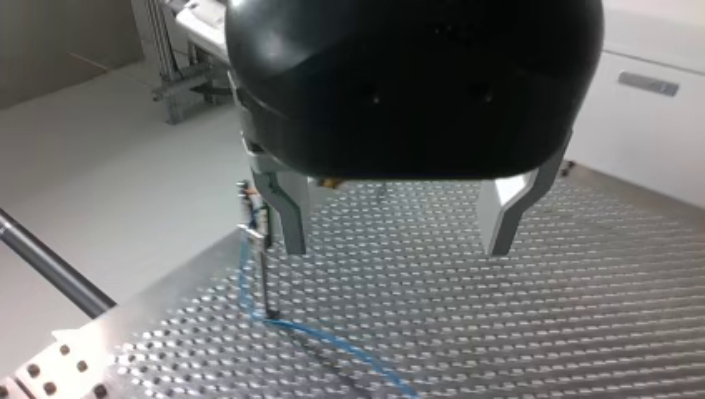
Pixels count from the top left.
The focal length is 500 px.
Q1. How much distance separates the camera from the spot at pixel (476, 285)?
(A) 12.6 cm
(B) 27.3 cm
(C) 127.3 cm
(D) 58.9 cm
A1. D

Q2. Estimate the distance between the camera and the spot at pixel (240, 271).
(A) 59.2 cm
(B) 117.9 cm
(C) 234.9 cm
(D) 467.8 cm
A2. A

Q3. depth from camera for the spot at pixel (190, 341)
(A) 110.2 cm
(B) 51.5 cm
A3. B

Q4. The spot at pixel (448, 305) — depth?
(A) 240.4 cm
(B) 56.3 cm
(C) 116.4 cm
A4. B

Q5. Tell me how far it is between the spot at pixel (371, 201) and the spot at pixel (240, 271).
(A) 21.2 cm
(B) 90.0 cm
(C) 185.3 cm
(D) 43.7 cm
A5. A

